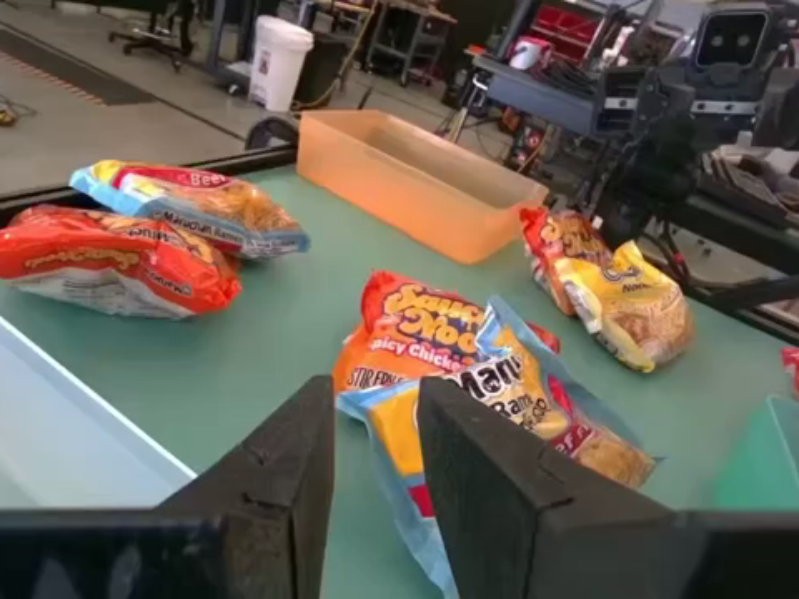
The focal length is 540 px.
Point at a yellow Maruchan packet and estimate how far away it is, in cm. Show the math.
Position in the image: (630, 301)
Edge pixels: (585, 262), (679, 352)
Apparent span = sqrt((679 - 585)**2 + (352 - 262)**2) = 130 px
Physical span ~ 10.7 cm
Depth = focal length * physical span / apparent span = 540 * 10.7 / 130 = 44.4 cm
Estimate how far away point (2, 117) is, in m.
2.692
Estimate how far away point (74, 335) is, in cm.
29.5
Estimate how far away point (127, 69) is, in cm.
403.9
